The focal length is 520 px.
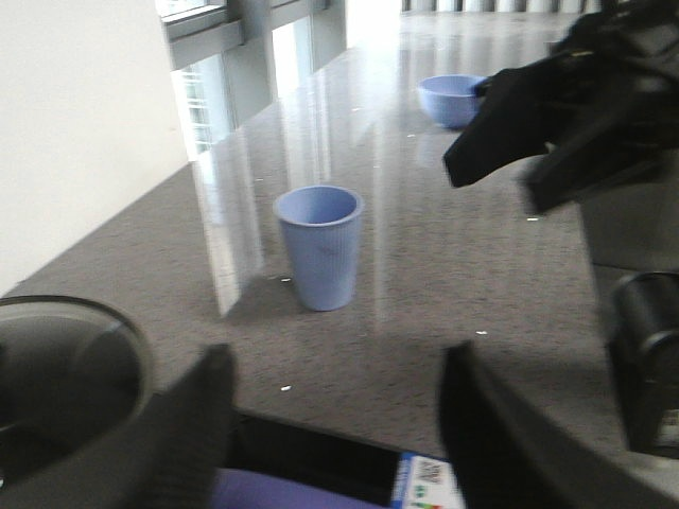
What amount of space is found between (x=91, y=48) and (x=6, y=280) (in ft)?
0.941

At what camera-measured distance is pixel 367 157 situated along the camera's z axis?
0.862 metres

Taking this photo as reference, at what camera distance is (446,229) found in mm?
657

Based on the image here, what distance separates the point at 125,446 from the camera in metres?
0.078

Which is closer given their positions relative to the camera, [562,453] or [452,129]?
[562,453]

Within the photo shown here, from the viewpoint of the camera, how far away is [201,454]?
0.307 ft

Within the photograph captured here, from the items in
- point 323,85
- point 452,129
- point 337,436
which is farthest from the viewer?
point 323,85

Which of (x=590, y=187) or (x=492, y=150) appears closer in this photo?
(x=590, y=187)

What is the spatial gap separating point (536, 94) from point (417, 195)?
0.437m

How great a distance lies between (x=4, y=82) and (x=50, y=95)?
58 millimetres

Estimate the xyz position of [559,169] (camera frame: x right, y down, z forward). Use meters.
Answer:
(0.102, -0.030, 0.246)

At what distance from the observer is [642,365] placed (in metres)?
0.401

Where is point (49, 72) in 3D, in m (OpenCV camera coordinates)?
(-0.318, -0.176, 0.578)

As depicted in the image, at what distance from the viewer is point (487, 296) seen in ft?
1.768

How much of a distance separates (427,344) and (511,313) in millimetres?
98

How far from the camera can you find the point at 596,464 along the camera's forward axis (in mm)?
75

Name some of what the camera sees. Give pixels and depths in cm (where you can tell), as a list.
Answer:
- handle [288,493]
- blue bowl [451,98]: 91.6 cm
- pale-blue ribbed cup [319,247]: 48.4 cm

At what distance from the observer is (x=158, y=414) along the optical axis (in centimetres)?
8.8
